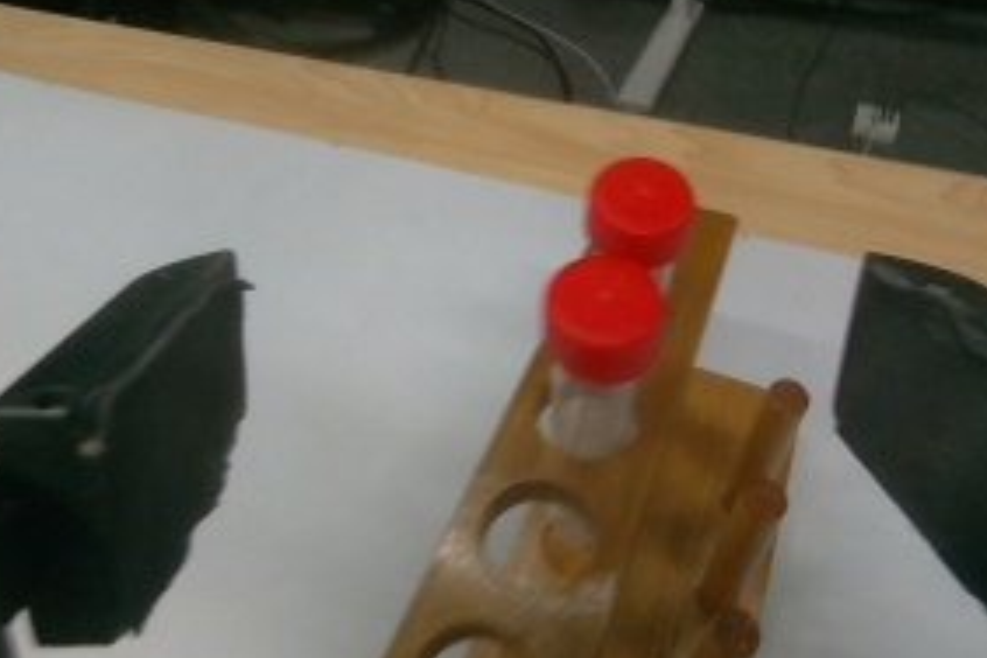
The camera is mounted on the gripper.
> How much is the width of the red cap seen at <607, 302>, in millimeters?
about 19 mm
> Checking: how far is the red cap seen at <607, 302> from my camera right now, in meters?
about 0.129 m
